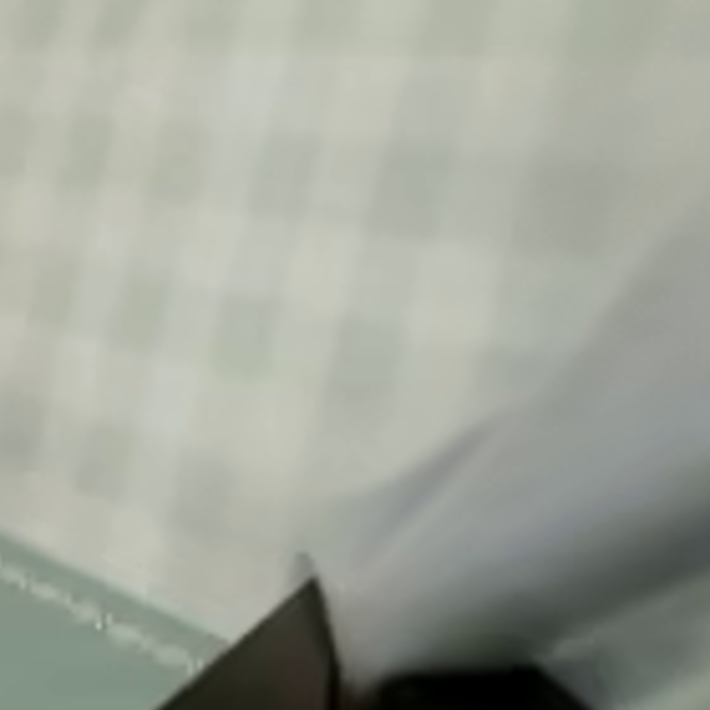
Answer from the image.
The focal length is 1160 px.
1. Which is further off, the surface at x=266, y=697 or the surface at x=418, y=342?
the surface at x=418, y=342
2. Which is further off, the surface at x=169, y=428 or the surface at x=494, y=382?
the surface at x=169, y=428
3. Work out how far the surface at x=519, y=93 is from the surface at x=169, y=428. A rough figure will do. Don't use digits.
twenty-four centimetres
